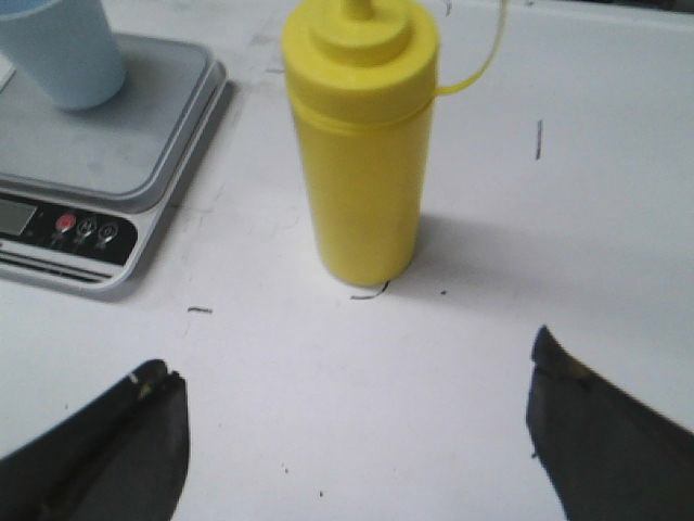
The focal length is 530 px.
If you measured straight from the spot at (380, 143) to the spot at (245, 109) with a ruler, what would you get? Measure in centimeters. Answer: 22.4 centimeters
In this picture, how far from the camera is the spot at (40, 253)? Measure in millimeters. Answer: 325 millimeters
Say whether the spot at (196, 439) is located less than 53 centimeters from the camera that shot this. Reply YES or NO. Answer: YES
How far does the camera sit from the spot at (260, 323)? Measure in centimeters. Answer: 31.9 centimeters
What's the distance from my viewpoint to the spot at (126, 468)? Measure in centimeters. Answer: 9.0 centimeters
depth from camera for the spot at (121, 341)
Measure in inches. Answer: 12.4 inches
